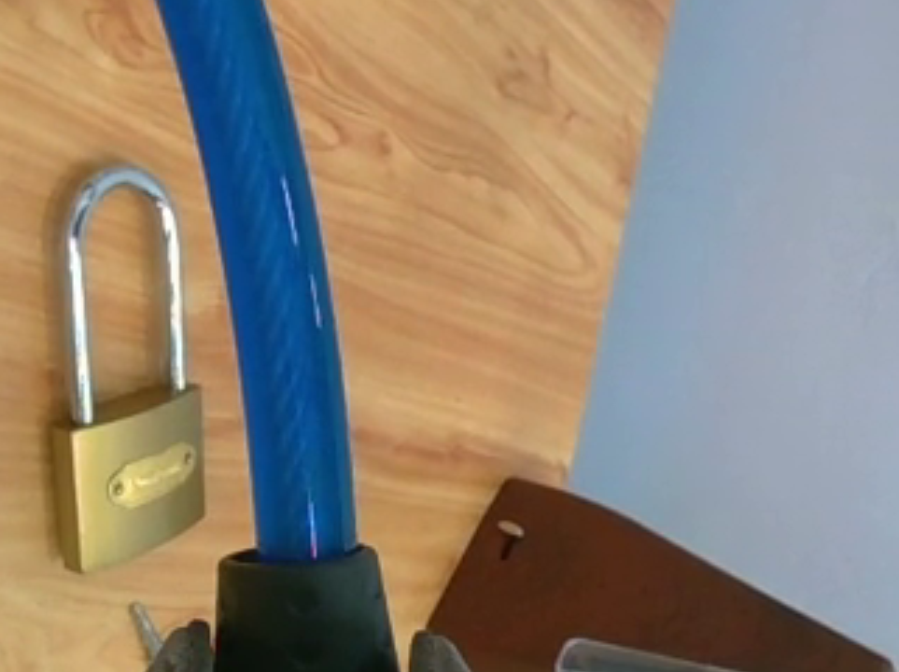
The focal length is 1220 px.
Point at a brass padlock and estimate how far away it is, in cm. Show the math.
Pixel: (135, 441)
Opposite edges: (130, 166), (130, 558)
Apparent span = 558 - 166 = 392 px
True span ≈ 11.5 cm
Depth = focal length · true span / apparent span = 1220 · 11.5 / 392 = 35.8 cm
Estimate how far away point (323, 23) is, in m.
0.414
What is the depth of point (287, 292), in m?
0.137
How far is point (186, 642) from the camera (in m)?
0.138
